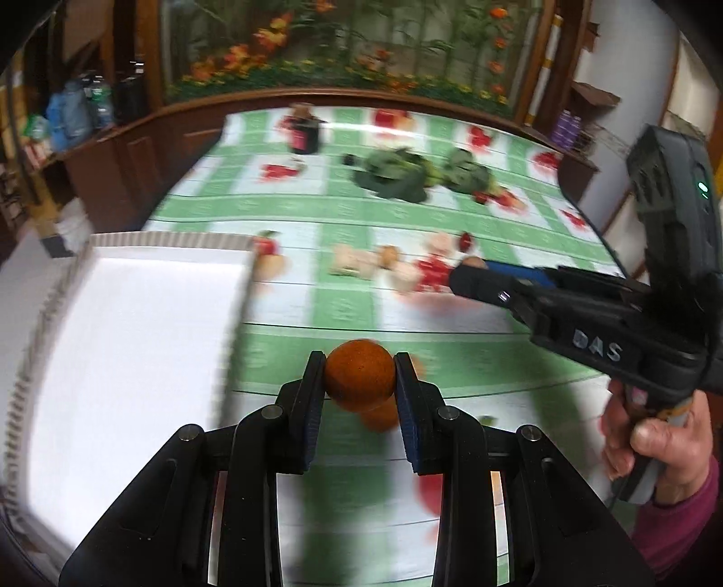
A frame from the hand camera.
Q1. what depth is the point at column 423, row 69 at
A1. 0.954 m

Q2. What's the camera's distance to the point at column 235, row 385?
A2. 0.188 m

Q3. How far off is the point at column 245, row 220 from whoever took this picture?
A3. 0.309 m

Q4. What is the distance between the camera and the point at column 379, row 473?
A4. 0.160 m

Q5. Compare the depth of the point at column 410, row 80 and the point at column 182, row 227. Which is farther?
A5. The point at column 410, row 80

